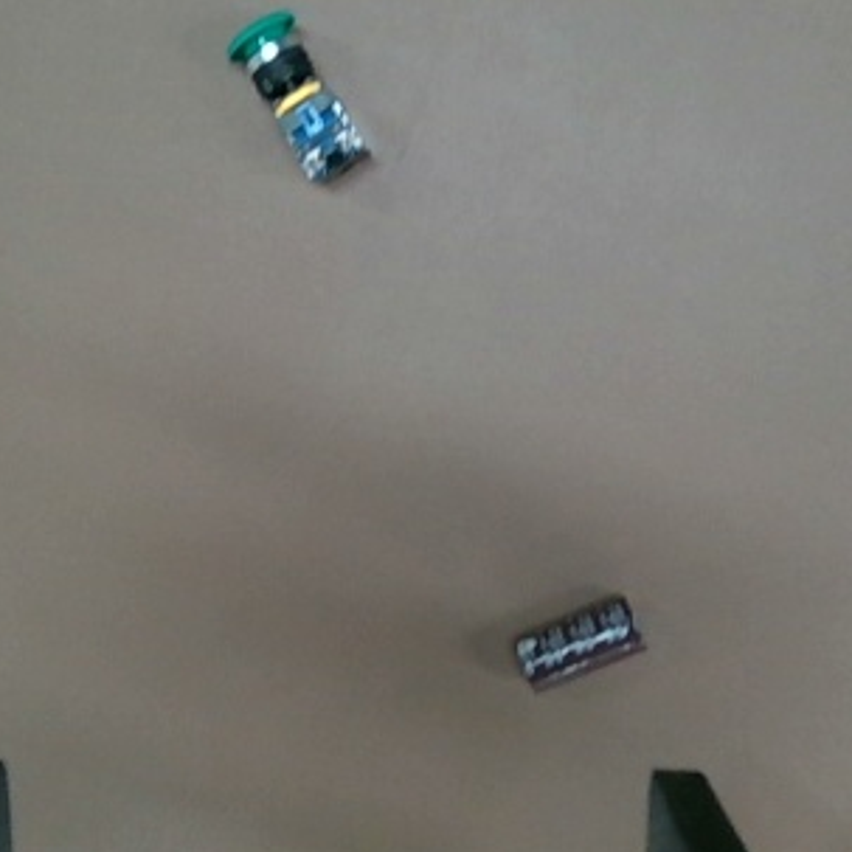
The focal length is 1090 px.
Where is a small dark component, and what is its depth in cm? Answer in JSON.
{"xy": [575, 645], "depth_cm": 54.8}
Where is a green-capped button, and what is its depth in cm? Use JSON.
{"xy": [293, 97], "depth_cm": 51.6}
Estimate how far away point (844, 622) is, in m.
0.558
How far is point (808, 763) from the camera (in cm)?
56.9
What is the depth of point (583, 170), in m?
0.541
